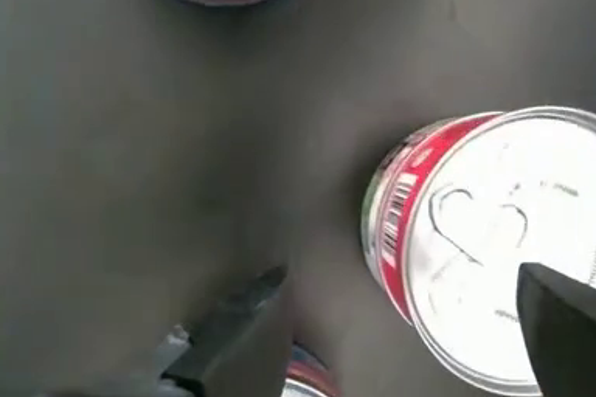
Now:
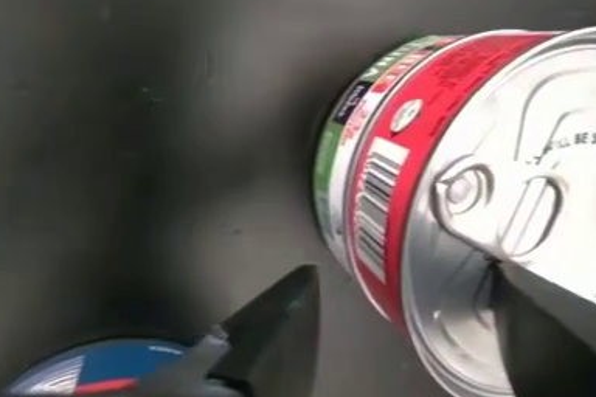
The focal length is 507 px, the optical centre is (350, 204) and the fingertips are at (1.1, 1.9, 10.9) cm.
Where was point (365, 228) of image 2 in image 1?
[387, 232]
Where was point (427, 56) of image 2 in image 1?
[444, 130]
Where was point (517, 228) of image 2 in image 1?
[496, 238]
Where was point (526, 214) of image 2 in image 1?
[502, 229]
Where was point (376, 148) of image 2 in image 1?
[401, 179]
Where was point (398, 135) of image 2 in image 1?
[414, 169]
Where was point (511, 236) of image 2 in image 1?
[492, 243]
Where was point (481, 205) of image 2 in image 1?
[469, 220]
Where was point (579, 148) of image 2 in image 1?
[542, 189]
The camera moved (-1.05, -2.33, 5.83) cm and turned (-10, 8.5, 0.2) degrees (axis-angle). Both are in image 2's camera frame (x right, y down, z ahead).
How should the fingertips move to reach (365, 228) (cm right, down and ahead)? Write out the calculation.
Same point in image 1: (387, 232)
Lens distortion: small
Without the rotation = (387, 232) rotated by (10, -8.5, -0.2) degrees = (311, 143)
Disparity in y = 143 - 228 = -85 px
Pixels from centre = 143 - 204 = -61 px
Depth = (focal length * move down - pixels from centre * move ahead) / disparity = (507 * (-2.33) - (-61) * 5.83) / (-85) = (-1181.31 - (-355.63)) / (-85) = -825.68 / (-85) = 9.7 cm
Right of the camera = (x - centre x) * depth / focal length = (365 - 350) * 9.7 / 507 = 0.3 cm
Down from the camera = (y - centre y) * depth / focal length = (228 - 204) * 9.7 / 507 = 0.5 cm
From the fingertips = (right, down, depth) - fingertips = (0.3, 0.5, 9.7) - (1.1, 1.9, 10.9) = (-0.8, -1.4, -1.2) cm
Between the fingers? maybe
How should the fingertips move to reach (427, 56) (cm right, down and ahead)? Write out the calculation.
Same point in image 1: (444, 130)
Lens distortion: small
Without the rotation = (444, 130) rotated by (10, -8.5, -0.2) degrees = (369, 38)
Disparity in x = 369 - 427 = -58 px
Pixels from centre = 369 - 350 = 19 px
Depth = (focal length * move right - pixels from centre * move ahead) / disparity = (507 * (-1.05) - 19 * 5.83) / (-58) = (-532.35 - 110.77) / (-58) = -643.12 / (-58) = 11.1 cm
Right of the camera = (x - centre x) * depth / focal length = (427 - 350) * 11.1 / 507 = 1.7 cm
Down from the camera = (y - centre y) * depth / focal length = (56 - 204) * 11.1 / 507 = -3.2 cm
From the fingertips = (right, down, depth) - fingertips = (1.7, -3.2, 11.1) - (1.1, 1.9, 10.9) = (0.6, -5.1, 0.2) cm
Between the fingers? no
